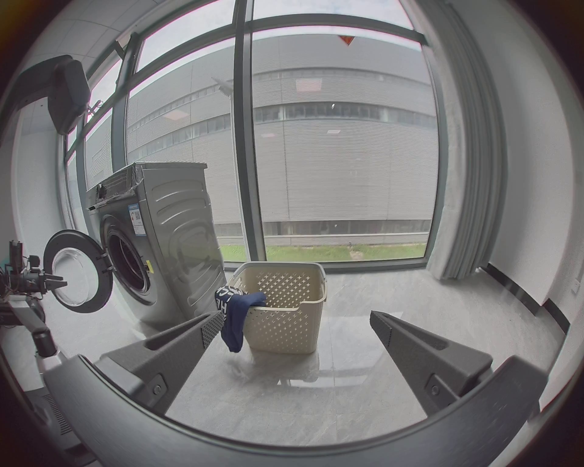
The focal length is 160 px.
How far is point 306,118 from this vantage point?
0.912 m

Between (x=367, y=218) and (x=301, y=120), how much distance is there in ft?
2.743

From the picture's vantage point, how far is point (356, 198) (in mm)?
1065

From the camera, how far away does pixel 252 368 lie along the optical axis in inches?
21.24

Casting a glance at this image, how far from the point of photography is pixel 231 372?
51.3 centimetres

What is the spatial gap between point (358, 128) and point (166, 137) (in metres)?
1.500

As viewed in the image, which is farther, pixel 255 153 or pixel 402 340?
pixel 255 153

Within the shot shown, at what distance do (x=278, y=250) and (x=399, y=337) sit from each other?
1.200 metres

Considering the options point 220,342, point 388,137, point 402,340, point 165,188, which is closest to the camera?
point 402,340

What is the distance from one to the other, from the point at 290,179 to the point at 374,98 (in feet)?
2.781

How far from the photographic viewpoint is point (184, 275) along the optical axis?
1.827ft

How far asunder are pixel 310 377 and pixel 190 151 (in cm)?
156.9

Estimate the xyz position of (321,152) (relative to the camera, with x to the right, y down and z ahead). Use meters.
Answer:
(0.196, -0.543, 0.983)

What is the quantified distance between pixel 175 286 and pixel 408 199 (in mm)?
1505

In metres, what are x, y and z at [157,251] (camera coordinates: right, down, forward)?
(-0.458, 0.064, 0.437)

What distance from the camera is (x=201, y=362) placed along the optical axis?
0.535m

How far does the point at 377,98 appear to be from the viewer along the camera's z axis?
801 millimetres

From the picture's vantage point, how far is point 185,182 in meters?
0.572

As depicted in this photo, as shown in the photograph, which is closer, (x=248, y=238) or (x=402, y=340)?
(x=402, y=340)

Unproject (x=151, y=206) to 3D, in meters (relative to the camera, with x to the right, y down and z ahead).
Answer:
(-0.463, -0.088, 0.409)

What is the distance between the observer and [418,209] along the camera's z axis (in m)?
1.045

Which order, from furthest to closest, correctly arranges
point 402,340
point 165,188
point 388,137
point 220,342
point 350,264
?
point 350,264
point 388,137
point 220,342
point 165,188
point 402,340

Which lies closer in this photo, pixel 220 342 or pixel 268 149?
pixel 220 342
